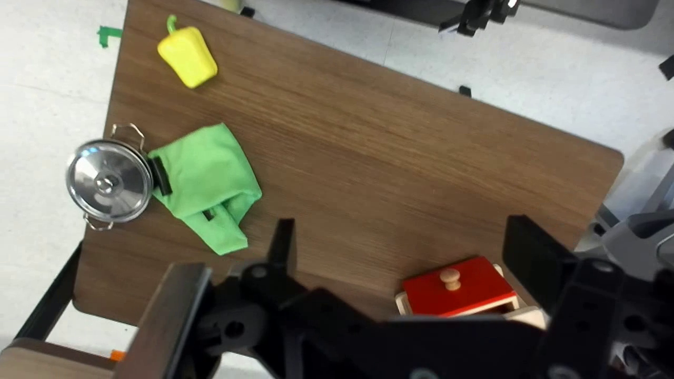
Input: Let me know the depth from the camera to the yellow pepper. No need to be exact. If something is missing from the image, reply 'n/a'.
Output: 17 in
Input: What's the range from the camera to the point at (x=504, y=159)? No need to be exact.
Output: 19 in
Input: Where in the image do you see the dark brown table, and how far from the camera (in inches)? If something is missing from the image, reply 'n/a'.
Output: (x=378, y=157), 19 in
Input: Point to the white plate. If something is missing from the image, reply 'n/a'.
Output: n/a
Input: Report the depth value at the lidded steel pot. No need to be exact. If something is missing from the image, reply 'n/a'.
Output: 18 in
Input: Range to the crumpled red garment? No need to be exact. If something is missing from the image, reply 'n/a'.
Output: n/a
